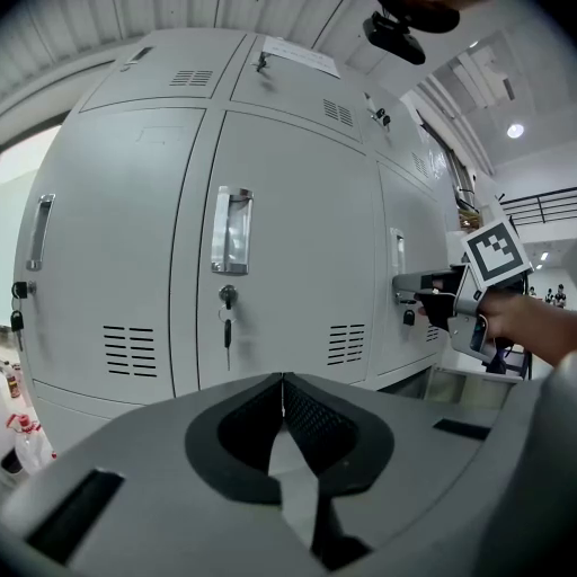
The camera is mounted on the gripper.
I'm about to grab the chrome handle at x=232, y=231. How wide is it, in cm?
It measures about 4.2 cm.
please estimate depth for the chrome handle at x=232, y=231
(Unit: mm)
Depth: 190 mm.
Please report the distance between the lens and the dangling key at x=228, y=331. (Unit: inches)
Looks like 6.2 in.
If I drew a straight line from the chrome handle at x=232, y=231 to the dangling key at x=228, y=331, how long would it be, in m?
I get 0.114 m.
